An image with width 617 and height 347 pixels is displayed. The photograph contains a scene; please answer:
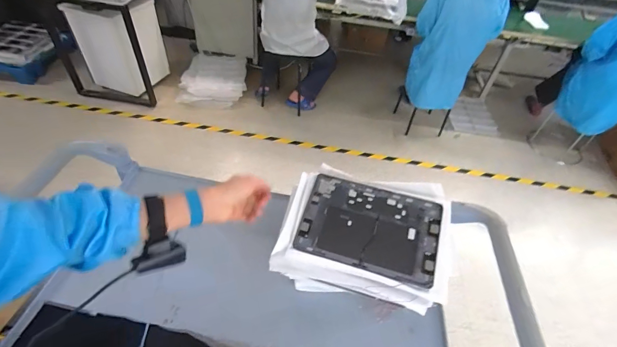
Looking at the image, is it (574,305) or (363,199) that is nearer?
(363,199)

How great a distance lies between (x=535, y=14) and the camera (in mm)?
2111

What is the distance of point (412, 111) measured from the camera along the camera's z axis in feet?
7.772

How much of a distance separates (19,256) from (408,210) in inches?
22.69

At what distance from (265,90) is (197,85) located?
48.3 cm

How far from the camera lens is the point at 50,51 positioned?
86.05 inches

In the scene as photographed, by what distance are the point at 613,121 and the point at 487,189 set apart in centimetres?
83.7

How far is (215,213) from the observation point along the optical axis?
52.4 cm

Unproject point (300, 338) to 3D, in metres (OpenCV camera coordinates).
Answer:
(-0.016, 0.327, 0.647)

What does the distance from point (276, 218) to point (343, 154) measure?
1439mm

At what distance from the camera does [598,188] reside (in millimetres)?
2083

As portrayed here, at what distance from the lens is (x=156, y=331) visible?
24.22 inches

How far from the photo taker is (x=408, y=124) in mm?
2353

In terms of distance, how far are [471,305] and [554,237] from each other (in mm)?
796

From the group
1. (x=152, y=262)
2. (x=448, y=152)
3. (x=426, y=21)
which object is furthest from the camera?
(x=448, y=152)

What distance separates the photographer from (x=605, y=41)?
182.5 centimetres

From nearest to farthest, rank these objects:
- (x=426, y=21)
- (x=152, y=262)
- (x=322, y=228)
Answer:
(x=152, y=262) → (x=322, y=228) → (x=426, y=21)

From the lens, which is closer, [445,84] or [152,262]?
[152,262]

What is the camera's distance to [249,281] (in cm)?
71.2

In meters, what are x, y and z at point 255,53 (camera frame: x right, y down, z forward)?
(-0.429, -0.965, 2.630)

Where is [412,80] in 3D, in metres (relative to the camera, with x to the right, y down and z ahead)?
(0.700, -0.626, 2.197)

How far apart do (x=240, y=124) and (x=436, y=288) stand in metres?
1.877
